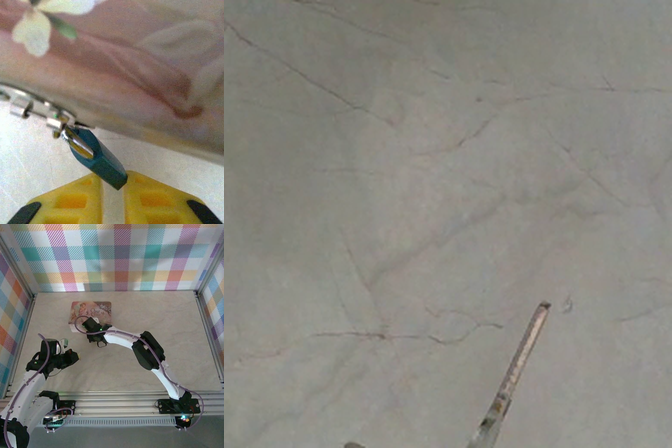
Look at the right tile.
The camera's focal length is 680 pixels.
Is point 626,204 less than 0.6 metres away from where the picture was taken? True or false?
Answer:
True
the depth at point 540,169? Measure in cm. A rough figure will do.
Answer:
26
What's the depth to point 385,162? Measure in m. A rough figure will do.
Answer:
0.22
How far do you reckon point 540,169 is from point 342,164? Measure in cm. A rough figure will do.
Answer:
9
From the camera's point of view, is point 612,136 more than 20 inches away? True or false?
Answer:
False
